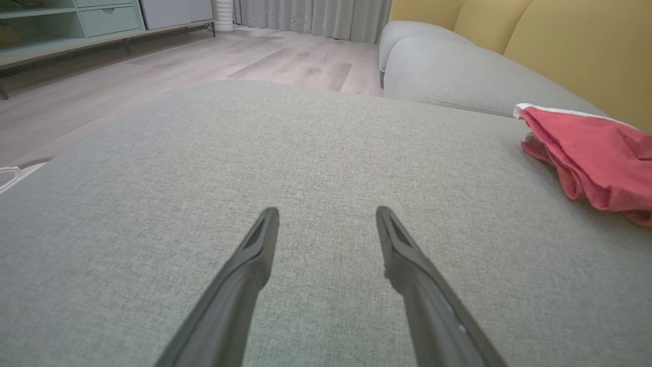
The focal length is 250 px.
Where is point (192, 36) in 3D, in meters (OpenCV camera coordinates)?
(-1.341, -1.601, 2.454)

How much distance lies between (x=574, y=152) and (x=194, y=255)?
32.0cm

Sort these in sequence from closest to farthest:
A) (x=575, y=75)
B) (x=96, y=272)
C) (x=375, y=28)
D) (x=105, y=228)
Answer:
(x=96, y=272)
(x=105, y=228)
(x=575, y=75)
(x=375, y=28)

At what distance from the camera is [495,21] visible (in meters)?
1.49

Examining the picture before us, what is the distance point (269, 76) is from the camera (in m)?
1.66

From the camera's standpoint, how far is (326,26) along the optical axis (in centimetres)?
321.3

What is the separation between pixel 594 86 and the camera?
73.9cm

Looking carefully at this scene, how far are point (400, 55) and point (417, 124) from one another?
1.00 m

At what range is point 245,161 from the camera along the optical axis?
0.22 metres

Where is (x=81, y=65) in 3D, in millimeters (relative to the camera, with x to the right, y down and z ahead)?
(-1574, -839, 1516)

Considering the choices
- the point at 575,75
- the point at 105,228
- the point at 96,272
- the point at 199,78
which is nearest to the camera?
the point at 96,272

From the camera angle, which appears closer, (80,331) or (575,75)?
(80,331)

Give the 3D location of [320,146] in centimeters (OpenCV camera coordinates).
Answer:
(-0.6, -4.9, 25.0)

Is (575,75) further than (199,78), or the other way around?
(199,78)

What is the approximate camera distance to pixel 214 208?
183 millimetres

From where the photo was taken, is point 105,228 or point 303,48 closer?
point 105,228

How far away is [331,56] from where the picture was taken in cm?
236.9

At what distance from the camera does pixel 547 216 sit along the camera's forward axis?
7.82 inches

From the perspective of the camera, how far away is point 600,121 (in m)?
0.24

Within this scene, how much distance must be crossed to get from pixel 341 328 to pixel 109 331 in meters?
0.12

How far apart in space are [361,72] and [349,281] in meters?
2.14

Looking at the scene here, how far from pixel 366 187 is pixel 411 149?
86 mm

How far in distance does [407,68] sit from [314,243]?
894mm
